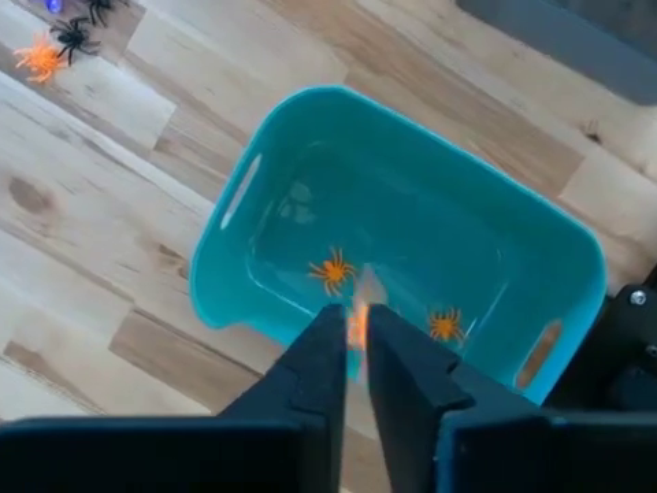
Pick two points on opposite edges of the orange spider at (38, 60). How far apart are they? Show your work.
True size ≈ 2.3 cm
Edges: (29, 48), (50, 75)
Apparent size = √((50 - 29)² + (75 - 48)²) = 34 px
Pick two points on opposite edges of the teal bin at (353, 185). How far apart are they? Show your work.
True size ≈ 20.8 cm
Edges: (229, 182), (572, 354)
Apparent size = √((572 - 229)² + (354 - 182)²) = 384 px
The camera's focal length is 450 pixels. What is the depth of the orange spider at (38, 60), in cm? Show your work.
Depth = focal length · true size / apparent size = 450 · 2.3 / 34 = 30.4 cm
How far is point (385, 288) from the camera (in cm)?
31.6
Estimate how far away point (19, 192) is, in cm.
31.0
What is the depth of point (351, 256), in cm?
31.2
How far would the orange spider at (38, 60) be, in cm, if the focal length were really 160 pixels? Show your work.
Depth = focal length · true size / apparent size = 160 · 2.3 / 34 = 10.8 cm
